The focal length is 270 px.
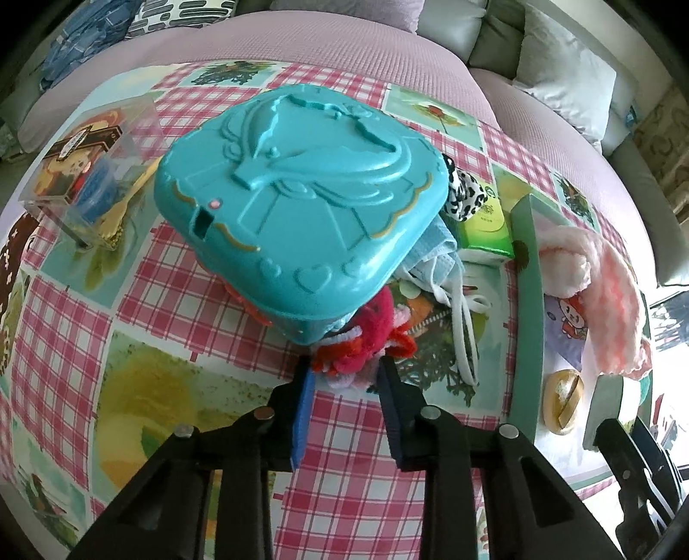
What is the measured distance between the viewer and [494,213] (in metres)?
0.158

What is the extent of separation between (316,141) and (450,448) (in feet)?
0.303

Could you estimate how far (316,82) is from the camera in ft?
0.701

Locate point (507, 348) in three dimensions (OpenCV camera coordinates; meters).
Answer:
(0.111, 0.035, 0.152)

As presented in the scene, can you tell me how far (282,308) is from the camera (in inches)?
2.13

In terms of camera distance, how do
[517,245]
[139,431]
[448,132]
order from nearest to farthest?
[139,431] < [517,245] < [448,132]

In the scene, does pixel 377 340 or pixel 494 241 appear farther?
pixel 494 241

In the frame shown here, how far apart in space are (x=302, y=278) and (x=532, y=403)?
149mm

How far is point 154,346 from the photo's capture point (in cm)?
11.4

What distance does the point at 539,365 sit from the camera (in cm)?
12.0

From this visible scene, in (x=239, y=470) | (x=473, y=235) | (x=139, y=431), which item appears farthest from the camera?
(x=473, y=235)

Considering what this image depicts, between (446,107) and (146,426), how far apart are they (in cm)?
40.3

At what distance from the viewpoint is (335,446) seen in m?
0.116

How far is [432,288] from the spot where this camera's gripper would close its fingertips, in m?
0.065

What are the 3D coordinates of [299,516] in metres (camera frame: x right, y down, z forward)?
(-0.022, 0.112, 0.099)

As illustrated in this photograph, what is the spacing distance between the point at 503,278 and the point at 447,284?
0.203ft

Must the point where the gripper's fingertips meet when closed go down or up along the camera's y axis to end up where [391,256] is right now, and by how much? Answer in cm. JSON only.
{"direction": "up", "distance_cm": 4.4}

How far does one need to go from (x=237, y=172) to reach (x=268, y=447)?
7.5 cm

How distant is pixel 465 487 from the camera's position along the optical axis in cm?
4.7

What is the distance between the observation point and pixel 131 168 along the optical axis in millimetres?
147

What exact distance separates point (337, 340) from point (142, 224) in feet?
0.495

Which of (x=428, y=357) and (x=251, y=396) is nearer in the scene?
(x=251, y=396)

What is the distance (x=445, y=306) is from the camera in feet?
0.500

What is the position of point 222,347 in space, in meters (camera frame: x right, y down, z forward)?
(-0.061, 0.026, 0.122)

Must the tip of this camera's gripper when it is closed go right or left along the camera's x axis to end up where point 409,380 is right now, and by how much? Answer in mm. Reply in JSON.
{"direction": "right", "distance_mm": 36}

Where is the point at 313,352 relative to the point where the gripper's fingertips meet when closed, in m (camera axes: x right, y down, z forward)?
(-0.013, -0.010, -0.015)

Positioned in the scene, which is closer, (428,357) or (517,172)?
(428,357)
